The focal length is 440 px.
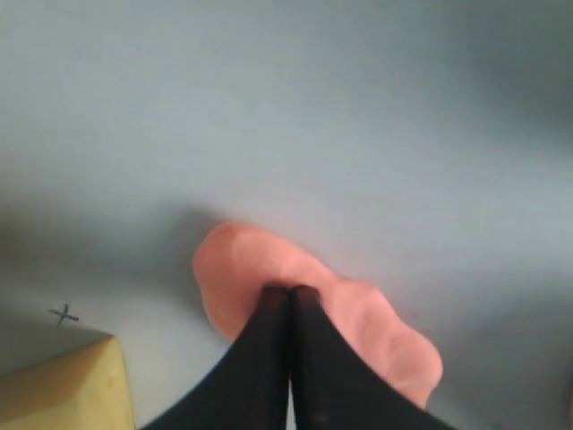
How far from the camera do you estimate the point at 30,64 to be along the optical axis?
12.7 cm

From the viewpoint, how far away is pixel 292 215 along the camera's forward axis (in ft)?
0.439

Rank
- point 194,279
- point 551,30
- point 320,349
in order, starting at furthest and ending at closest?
point 194,279
point 551,30
point 320,349

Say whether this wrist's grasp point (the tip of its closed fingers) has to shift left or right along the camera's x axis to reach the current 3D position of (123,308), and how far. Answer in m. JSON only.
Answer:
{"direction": "left", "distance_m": 0.056}

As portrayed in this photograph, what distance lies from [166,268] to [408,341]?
0.256 feet

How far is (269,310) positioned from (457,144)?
2.75 inches

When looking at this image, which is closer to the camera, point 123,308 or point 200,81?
point 200,81

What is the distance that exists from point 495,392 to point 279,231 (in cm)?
8.9

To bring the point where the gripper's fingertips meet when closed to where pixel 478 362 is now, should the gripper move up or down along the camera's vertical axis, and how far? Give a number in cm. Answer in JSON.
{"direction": "down", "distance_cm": 1.9}

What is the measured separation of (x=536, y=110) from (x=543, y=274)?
1.93 inches

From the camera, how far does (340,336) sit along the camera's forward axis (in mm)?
90

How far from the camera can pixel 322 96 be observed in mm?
123

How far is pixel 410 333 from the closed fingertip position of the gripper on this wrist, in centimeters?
3.8

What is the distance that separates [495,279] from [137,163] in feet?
0.373

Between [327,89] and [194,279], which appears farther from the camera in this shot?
[194,279]

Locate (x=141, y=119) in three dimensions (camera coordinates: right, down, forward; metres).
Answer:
(-0.042, -0.023, 0.129)

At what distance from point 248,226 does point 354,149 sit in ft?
0.127

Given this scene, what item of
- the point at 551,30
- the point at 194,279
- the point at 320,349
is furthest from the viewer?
the point at 194,279

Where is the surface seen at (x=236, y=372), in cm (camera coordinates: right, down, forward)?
(-0.8, 3.0, 7.7)

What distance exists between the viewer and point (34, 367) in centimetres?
15.4

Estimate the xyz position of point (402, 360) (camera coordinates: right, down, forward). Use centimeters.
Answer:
(3.5, 4.8, 13.1)

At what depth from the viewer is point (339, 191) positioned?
131 mm

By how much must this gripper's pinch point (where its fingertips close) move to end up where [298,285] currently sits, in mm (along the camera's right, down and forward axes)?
(2, -9, 1)

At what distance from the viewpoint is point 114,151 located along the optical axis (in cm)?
13.3

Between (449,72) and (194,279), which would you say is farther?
(194,279)

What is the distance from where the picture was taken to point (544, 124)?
0.396ft

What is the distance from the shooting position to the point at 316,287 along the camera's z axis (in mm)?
125
